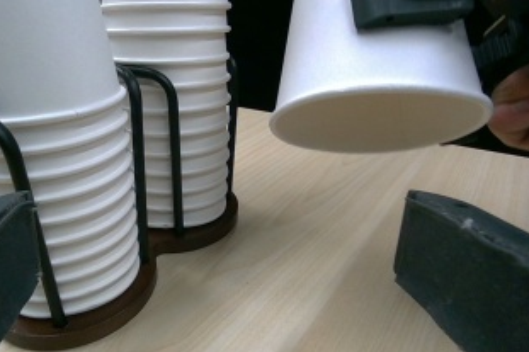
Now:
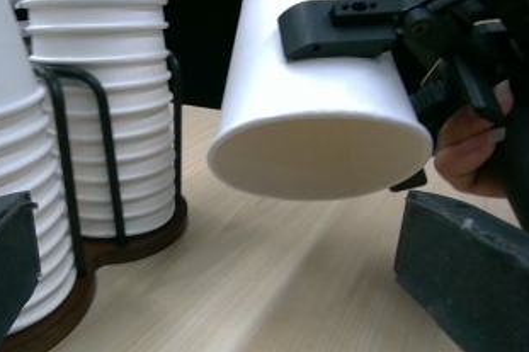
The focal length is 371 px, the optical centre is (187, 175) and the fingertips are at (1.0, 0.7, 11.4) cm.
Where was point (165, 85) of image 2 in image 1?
[225, 87]
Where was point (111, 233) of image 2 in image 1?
[169, 224]
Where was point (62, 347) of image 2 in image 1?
[131, 326]
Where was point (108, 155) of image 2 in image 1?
[173, 150]
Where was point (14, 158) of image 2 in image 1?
[100, 151]
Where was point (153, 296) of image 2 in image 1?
[212, 284]
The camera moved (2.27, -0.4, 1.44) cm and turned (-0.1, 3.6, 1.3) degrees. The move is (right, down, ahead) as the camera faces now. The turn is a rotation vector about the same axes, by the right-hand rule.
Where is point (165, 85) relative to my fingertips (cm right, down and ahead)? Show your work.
Match in image 1: (225, 87)
Lens distortion: small
Without the rotation = (225, 87) rotated by (0.1, -3.6, -1.3) degrees = (200, 86)
Shift in x = 200 - 165 = 35 px
Pixels from centre = 200 - 187 = 13 px
Depth = (focal length * move right - pixels from centre * move ahead) / shift = (371 * 2.27 - 13 * 1.44) / 35 = (842.17 - 18.72) / 35 = 823.45 / 35 = 23.5 cm
Right of the camera = (x - centre x) * depth / focal length = (165 - 187) * 23.5 / 371 = -1.4 cm
Down from the camera = (y - centre y) * depth / focal length = (85 - 175) * 23.5 / 371 = -5.7 cm
Offset = (right, down, depth) - fingertips = (-1.4, -5.7, 23.5) - (1.0, 0.7, 11.4) = (-2.4, -6.4, 12.1) cm
Between the fingers? no
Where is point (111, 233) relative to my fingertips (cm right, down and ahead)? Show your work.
Match in image 1: (169, 224)
Lens distortion: small
Without the rotation = (169, 224) rotated by (0.1, -3.6, -1.3) degrees = (147, 224)
Shift in x = 147 - 111 = 36 px
Pixels from centre = 147 - 187 = -40 px
Depth = (focal length * move right - pixels from centre * move ahead) / shift = (371 * 2.27 - (-40) * 1.44) / 36 = (842.17 - (-57.6)) / 36 = 899.77 / 36 = 25.0 cm
Right of the camera = (x - centre x) * depth / focal length = (111 - 187) * 25.0 / 371 = -5.1 cm
Down from the camera = (y - centre y) * depth / focal length = (233 - 175) * 25.0 / 371 = 3.9 cm
Offset = (right, down, depth) - fingertips = (-5.1, 3.9, 25.0) - (1.0, 0.7, 11.4) = (-6.1, 3.2, 13.6) cm
Between the fingers? no
